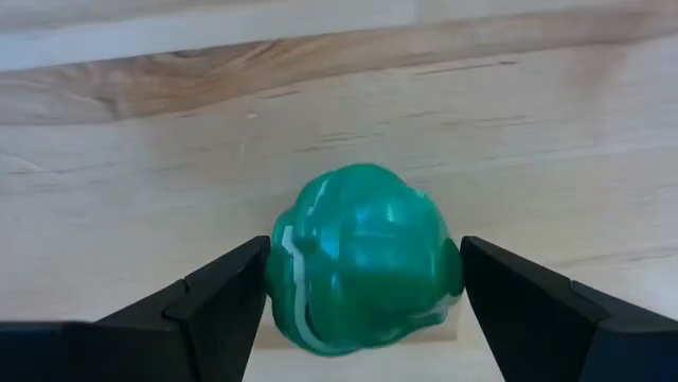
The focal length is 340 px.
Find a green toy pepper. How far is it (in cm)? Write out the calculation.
Position in the image: (366, 282)
Edge pixels: (267, 289), (446, 229)
Span in pixels = √((446 − 267)² + (289 − 229)²) = 189 px
Real span ≈ 5.0 cm
Depth = focal length × real span / span in pixels = 340 × 5.0 / 189 = 9.0 cm
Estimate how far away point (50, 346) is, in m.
0.035
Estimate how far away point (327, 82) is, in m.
0.090
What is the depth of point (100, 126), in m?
0.090
